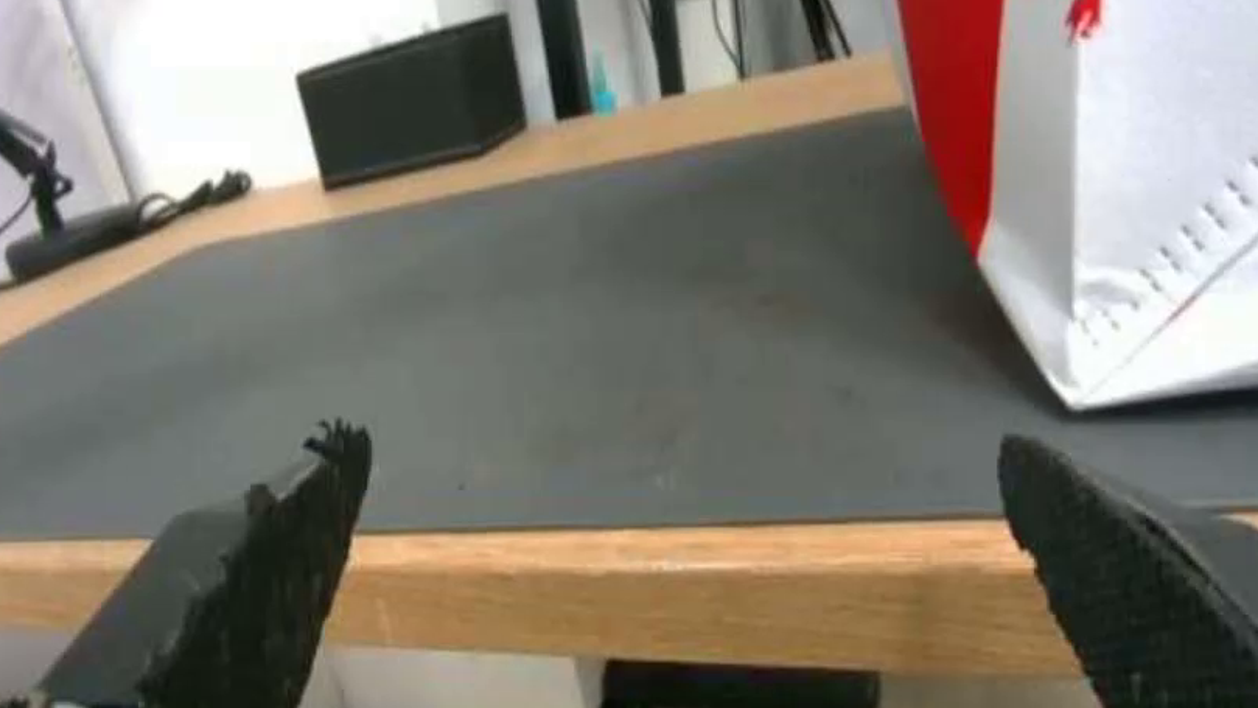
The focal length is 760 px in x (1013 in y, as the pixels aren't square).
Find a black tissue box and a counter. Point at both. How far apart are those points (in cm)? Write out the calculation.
Black tissue box: at (414, 97), depth ≈ 77.5 cm
Counter: at (624, 595), depth ≈ 21.9 cm
Offset in the image plane ≈ 37.6 cm
Depth offset = 77.5 - 21.9 = 55.6 cm
Straight-line distance = sqrt(offset in the image plane^2 + depth offset^2) = sqrt(37.6^2 + 55.6^2) = 67.1 cm
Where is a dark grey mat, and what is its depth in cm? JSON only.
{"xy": [577, 346], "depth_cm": 33.5}
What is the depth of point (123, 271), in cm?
76.9
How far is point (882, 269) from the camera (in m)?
0.32
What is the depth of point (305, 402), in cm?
36.4
